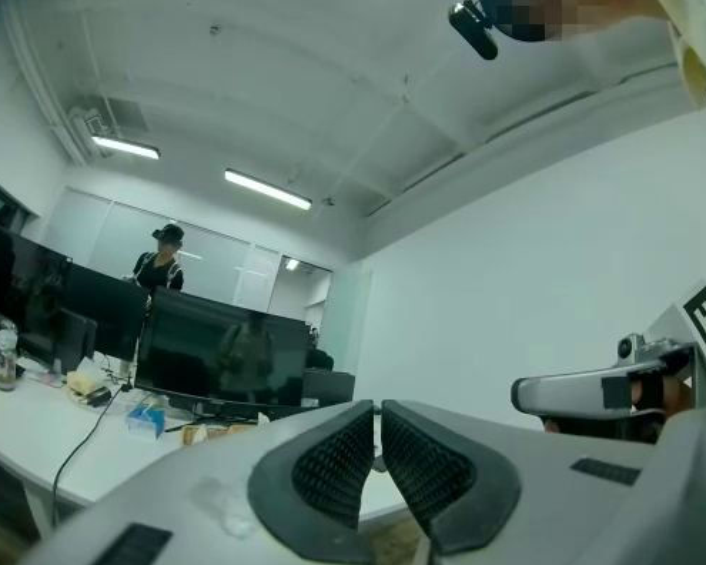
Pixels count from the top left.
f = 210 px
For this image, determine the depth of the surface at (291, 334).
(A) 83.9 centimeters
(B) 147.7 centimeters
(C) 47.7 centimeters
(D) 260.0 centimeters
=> (A) 83.9 centimeters
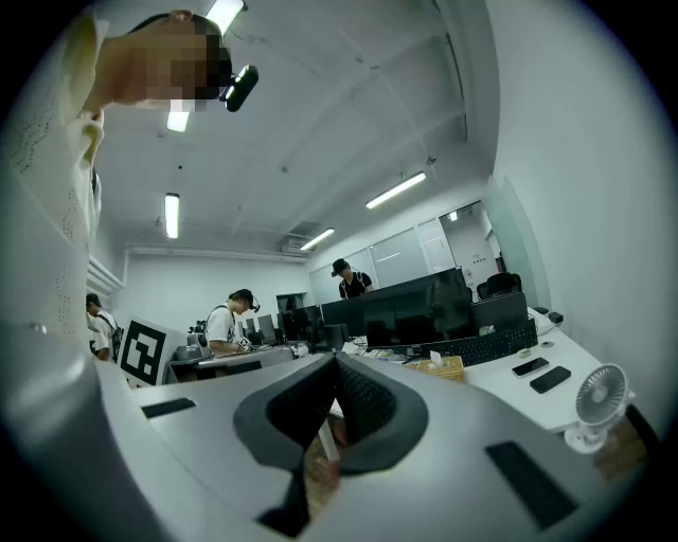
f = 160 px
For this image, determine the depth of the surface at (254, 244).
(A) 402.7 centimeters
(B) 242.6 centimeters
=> (A) 402.7 centimeters
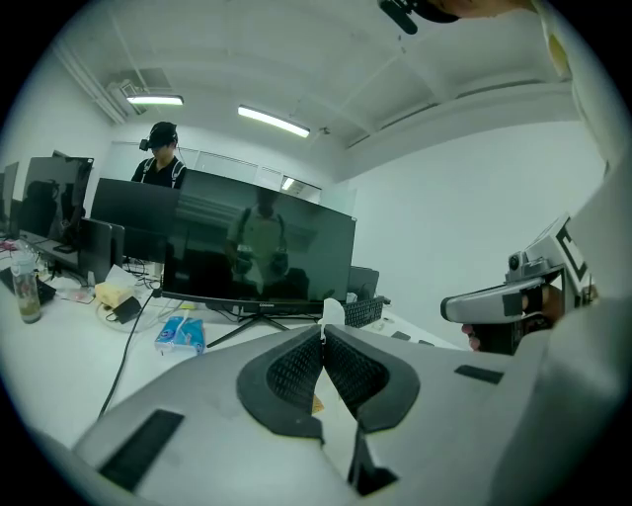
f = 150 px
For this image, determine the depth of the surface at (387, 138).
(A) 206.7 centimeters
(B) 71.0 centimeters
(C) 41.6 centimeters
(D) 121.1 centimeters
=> (A) 206.7 centimeters
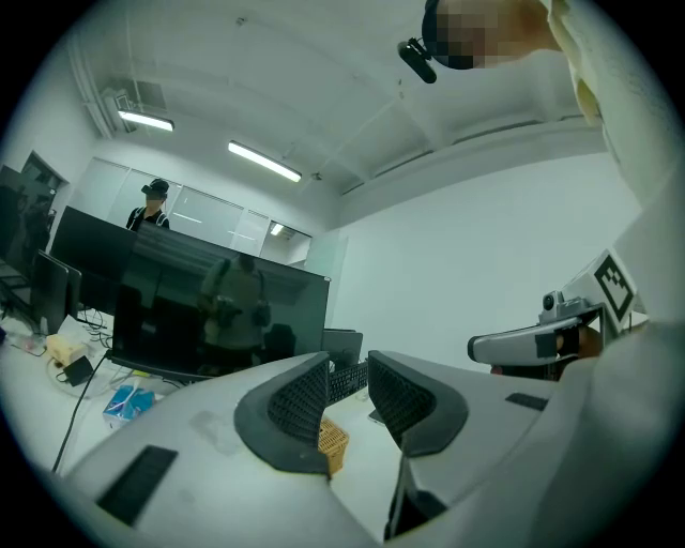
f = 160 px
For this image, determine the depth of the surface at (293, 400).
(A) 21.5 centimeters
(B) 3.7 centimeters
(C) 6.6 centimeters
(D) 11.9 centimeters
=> (C) 6.6 centimeters
